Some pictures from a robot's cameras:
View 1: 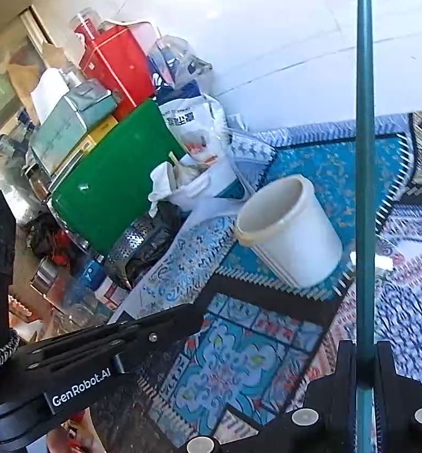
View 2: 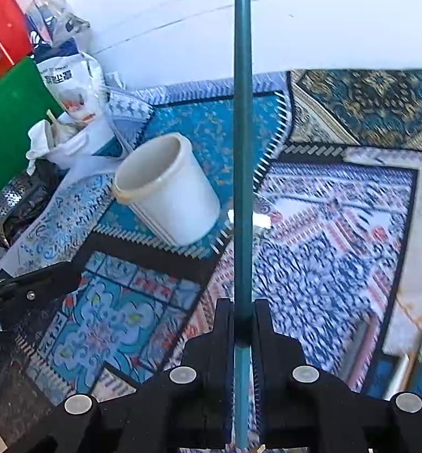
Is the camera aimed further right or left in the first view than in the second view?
Left
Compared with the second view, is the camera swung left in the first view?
Yes
